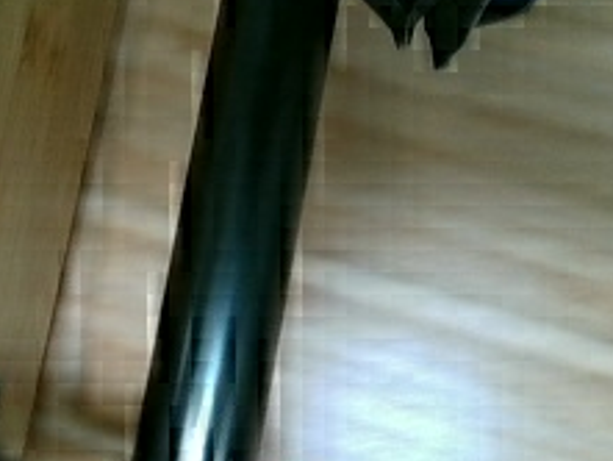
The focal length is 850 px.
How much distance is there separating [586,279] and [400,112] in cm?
6.2

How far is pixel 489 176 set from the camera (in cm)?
22.1

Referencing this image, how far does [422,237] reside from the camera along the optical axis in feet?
0.723

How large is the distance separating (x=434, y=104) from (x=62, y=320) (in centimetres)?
11.2

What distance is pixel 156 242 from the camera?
0.731 feet

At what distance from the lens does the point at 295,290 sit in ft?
0.725

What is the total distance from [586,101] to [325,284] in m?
0.081

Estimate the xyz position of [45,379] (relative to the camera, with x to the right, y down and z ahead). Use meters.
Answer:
(-0.067, 0.038, 0.220)

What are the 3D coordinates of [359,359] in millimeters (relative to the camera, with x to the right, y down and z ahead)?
(13, 32, 218)

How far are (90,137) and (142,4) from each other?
1.55 inches

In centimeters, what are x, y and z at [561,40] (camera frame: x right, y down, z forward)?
(6.6, -4.9, 22.4)

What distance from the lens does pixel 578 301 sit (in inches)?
8.58

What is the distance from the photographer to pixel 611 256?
21.9cm

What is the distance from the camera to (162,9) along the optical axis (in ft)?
0.753

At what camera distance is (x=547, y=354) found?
0.217m

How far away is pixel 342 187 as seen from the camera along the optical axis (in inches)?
8.77

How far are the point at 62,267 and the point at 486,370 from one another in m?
0.111

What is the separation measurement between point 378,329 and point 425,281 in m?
0.017
